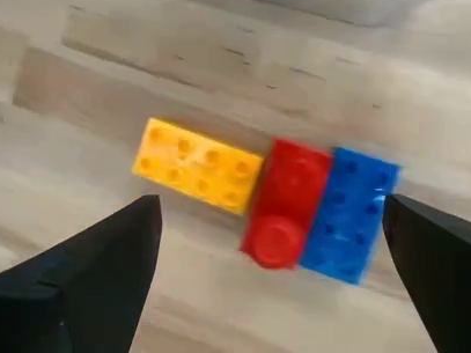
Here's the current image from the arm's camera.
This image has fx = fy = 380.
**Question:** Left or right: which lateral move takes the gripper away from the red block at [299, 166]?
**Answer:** Left.

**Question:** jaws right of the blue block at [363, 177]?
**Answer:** No.

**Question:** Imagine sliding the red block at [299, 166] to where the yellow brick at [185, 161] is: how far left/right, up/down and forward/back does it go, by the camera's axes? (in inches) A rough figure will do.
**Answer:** Left by 2 inches, then up by 0 inches, then forward by 1 inch.

